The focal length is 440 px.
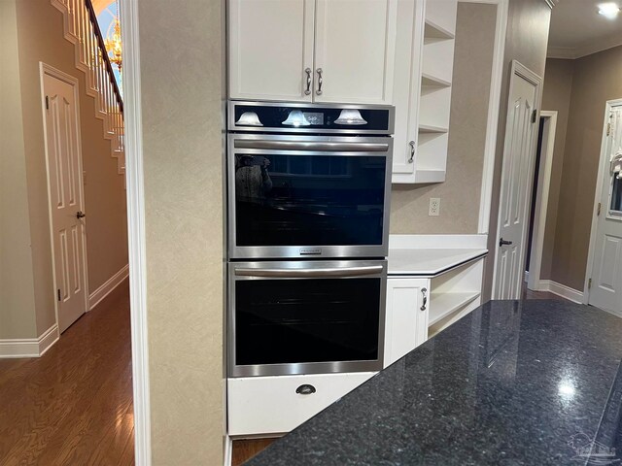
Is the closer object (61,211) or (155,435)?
(155,435)

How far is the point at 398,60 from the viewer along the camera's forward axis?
226 cm

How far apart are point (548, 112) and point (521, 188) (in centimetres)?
176

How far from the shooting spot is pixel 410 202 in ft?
9.53

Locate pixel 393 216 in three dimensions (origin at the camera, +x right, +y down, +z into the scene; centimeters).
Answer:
(54, -11, 289)

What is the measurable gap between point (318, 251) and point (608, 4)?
322cm

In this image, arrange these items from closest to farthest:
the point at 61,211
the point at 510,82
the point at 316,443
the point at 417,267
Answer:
the point at 316,443
the point at 417,267
the point at 510,82
the point at 61,211

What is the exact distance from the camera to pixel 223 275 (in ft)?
5.92

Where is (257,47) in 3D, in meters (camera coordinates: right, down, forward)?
(-0.24, -0.83, 1.94)

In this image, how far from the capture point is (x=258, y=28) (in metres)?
1.93

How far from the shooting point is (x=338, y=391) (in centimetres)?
218

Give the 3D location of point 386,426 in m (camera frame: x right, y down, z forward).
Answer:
(0.13, 0.33, 0.75)

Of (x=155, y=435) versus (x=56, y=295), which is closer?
(x=155, y=435)

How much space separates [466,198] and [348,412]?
2475 millimetres

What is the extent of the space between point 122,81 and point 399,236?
75.8 inches

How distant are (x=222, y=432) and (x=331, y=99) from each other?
1.57 meters

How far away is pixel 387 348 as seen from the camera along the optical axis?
2242 mm

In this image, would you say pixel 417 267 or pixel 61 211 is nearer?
pixel 417 267

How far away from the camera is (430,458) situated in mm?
674

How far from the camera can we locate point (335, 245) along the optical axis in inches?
80.7

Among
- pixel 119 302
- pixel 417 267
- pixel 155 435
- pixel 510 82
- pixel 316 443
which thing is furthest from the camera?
pixel 119 302

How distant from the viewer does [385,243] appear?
2094mm

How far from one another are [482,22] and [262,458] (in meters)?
2.99
